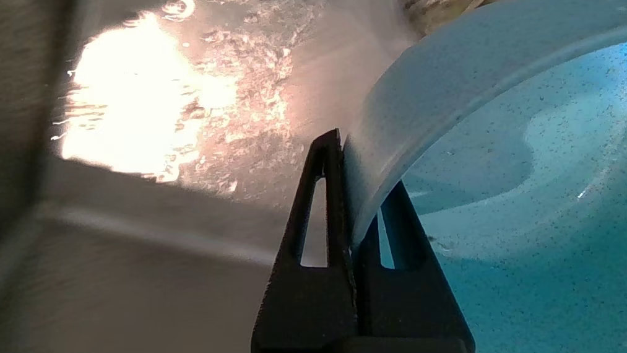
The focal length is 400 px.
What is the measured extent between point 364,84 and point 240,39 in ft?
0.32

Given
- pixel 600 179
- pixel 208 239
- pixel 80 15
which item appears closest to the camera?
pixel 600 179

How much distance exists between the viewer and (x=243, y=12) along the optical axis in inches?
10.32

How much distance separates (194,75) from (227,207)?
0.11m

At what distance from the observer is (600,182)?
0.17 m

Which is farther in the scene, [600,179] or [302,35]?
[302,35]

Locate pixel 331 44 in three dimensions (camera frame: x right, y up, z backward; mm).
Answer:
(13, 94, -286)

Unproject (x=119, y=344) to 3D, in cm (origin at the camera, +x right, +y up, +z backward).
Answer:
(-11.5, -9.9, -23.7)

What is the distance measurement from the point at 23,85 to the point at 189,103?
0.322 feet

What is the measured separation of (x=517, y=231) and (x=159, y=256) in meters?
0.24

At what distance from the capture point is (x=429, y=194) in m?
0.17

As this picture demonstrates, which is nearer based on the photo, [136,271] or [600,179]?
[600,179]

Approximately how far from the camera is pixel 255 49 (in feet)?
0.91

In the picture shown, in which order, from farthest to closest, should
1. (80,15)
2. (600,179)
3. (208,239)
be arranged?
(208,239) > (80,15) > (600,179)

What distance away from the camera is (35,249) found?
0.879 feet

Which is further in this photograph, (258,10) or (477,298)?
(258,10)

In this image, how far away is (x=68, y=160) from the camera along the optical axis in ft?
0.92

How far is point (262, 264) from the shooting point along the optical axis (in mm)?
339

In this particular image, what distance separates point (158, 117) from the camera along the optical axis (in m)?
0.28

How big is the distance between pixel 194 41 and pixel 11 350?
20.9cm

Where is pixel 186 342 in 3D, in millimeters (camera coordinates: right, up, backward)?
(-80, -104, -253)

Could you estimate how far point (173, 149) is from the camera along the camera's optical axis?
295 millimetres

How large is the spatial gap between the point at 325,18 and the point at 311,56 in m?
0.03
